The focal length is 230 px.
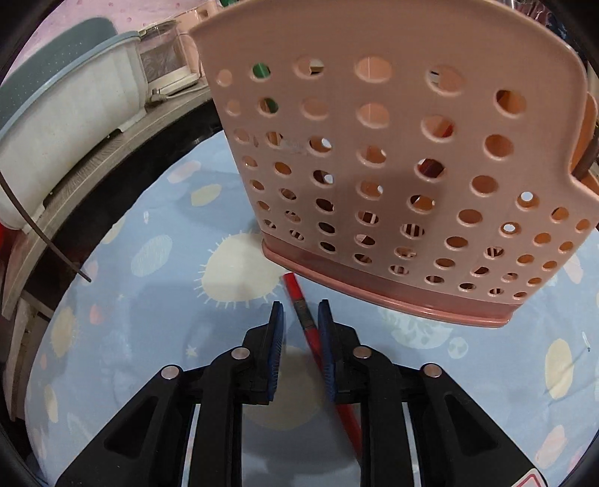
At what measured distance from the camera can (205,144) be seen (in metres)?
0.296

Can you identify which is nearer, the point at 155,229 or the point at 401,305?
the point at 401,305

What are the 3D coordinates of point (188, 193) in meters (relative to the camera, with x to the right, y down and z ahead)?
(-0.120, -0.063, 0.223)

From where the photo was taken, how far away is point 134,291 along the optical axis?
0.516 feet

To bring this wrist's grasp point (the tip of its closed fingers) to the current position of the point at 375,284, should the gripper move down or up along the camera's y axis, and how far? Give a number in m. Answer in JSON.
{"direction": "up", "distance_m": 0.019}

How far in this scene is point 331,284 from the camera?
137mm

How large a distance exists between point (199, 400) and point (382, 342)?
0.094m

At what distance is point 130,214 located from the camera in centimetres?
22.4

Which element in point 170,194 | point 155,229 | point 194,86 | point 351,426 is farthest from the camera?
point 194,86

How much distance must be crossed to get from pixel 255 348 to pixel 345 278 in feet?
0.222

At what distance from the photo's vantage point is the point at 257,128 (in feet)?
0.265

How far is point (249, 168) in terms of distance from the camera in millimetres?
104

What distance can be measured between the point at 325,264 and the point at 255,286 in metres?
0.048

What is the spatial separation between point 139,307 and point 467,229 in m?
0.211

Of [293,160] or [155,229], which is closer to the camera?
[293,160]

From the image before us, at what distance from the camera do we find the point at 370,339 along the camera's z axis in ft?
0.381

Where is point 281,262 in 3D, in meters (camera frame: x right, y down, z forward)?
(-0.013, 0.007, 0.152)

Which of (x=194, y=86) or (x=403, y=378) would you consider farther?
(x=194, y=86)

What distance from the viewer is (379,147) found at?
63 mm

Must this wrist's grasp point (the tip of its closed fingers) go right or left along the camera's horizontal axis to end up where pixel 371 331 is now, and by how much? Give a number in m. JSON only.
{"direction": "right", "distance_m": 0.038}

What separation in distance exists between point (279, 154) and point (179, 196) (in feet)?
0.600

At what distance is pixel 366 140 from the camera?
0.063 m

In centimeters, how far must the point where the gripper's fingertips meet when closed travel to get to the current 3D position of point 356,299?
3.3

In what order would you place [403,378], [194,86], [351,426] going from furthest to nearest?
[194,86] → [351,426] → [403,378]

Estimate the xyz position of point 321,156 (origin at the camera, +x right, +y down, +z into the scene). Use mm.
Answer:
(7, -34, 77)

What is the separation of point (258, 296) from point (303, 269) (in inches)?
1.29

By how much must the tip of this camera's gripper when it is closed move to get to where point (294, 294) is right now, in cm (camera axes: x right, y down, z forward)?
(-0.5, -1.1, 1.0)
